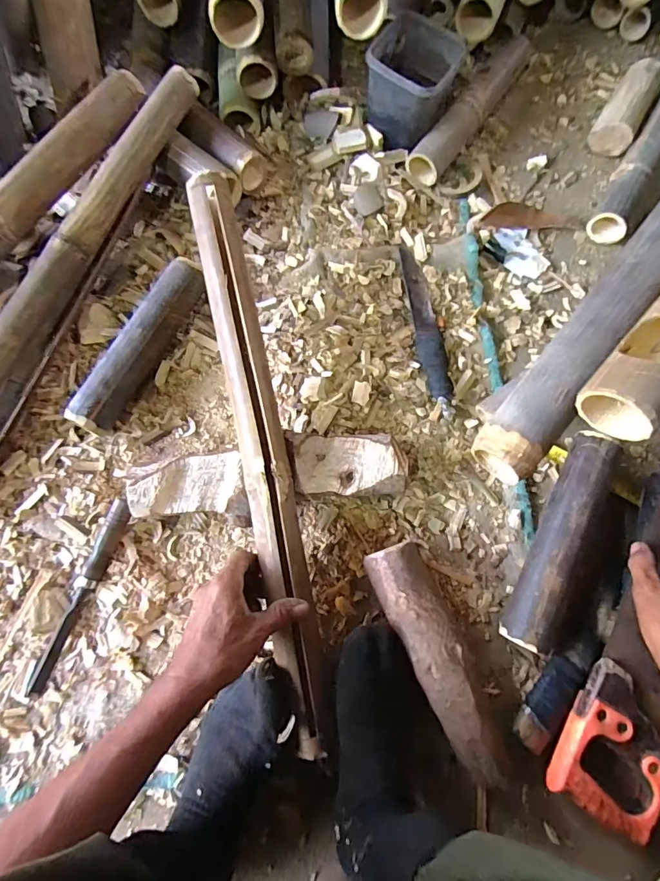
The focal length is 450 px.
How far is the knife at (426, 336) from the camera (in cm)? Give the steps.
Edge pixels: (407, 247), (443, 407)
Physical size across the view ≈ 22.9 cm
Size in pixels = sqrt((443 - 407)^2 + (407 - 247)^2) = 164 px
Distance = focal length * physical size / size in pixels = 450 * 22.9 / 164 = 62.8 cm
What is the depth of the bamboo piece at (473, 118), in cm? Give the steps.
Edge pixels: (528, 39), (413, 179)
Physical size across the view ≈ 28.2 cm
Size in pixels = sqrt((528 - 413)^2 + (179 - 39)^2) = 181 px
Distance = focal length * physical size / size in pixels = 450 * 28.2 / 181 = 70.1 cm
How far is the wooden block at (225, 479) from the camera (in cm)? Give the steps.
Edge pixels: (128, 504), (405, 461)
Physical size across the view ≈ 34.7 cm
Size in pixels = sqrt((405 - 128)^2 + (504 - 461)^2) = 280 px
Distance = focal length * physical size / size in pixels = 450 * 34.7 / 280 = 55.8 cm
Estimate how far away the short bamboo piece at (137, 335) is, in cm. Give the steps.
Edge pixels: (197, 265), (81, 427)
Physical size across the view ≈ 26.6 cm
Size in pixels = sqrt((197 - 81)^2 + (427 - 265)^2) = 199 px
Distance = focal length * physical size / size in pixels = 450 * 26.6 / 199 = 60.2 cm
